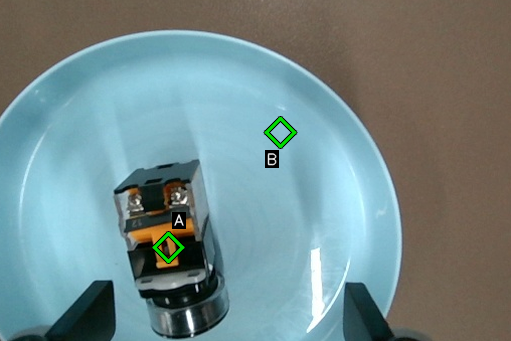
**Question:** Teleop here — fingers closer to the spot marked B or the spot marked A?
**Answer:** the spot marked A

